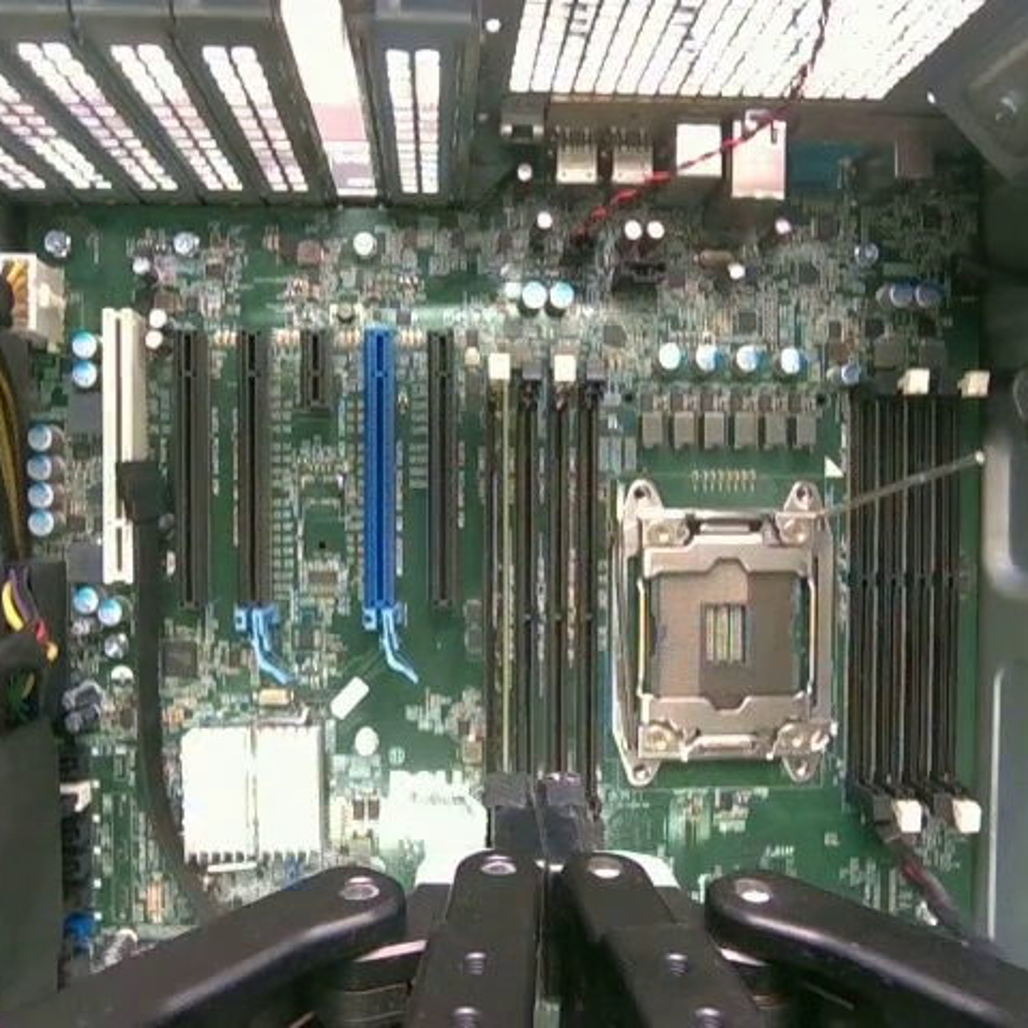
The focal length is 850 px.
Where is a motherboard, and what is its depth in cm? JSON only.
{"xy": [512, 461], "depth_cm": 28.1}
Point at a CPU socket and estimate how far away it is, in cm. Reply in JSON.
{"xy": [722, 594], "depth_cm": 28.5}
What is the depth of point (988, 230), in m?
0.287
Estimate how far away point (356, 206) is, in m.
0.280
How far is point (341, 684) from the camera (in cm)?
28.2
